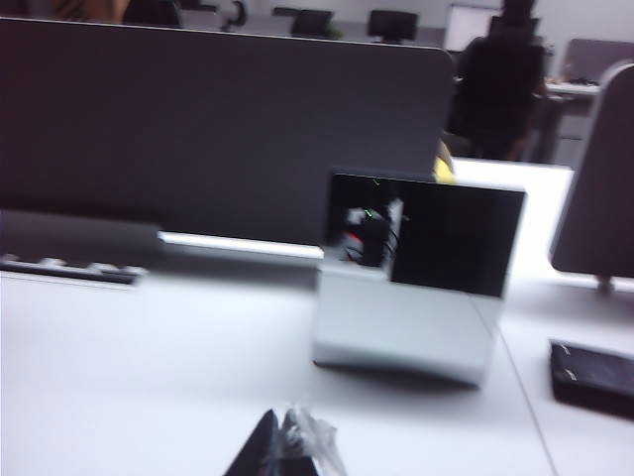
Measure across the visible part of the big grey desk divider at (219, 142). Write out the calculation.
Physical size ~ 31.2 cm
Edges: (213, 234), (227, 34)
Size in the image = sqrt((227 - 213)**2 + (234 - 34)**2) = 200 px
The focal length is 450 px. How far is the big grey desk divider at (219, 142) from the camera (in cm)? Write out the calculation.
Distance = focal length * physical size / size in the image = 450 * 31.2 / 200 = 70.2 cm
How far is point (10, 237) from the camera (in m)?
0.748
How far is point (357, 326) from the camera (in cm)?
50.9
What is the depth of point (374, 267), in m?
0.482
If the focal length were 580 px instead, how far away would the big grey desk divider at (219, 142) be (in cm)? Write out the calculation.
Distance = focal length * physical size / size in the image = 580 * 31.2 / 200 = 90.5 cm
